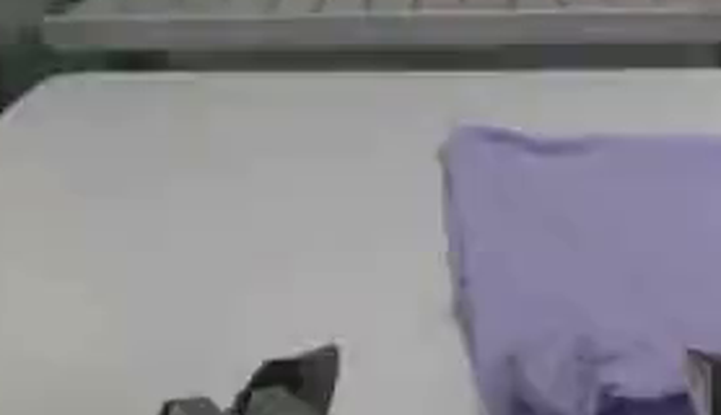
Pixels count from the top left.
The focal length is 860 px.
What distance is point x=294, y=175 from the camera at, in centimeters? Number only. 46.4
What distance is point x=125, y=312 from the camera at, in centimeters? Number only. 36.0
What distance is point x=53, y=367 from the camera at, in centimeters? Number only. 33.0
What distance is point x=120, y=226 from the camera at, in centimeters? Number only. 42.4
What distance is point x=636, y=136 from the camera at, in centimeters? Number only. 47.6
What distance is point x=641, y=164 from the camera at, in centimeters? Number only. 45.0
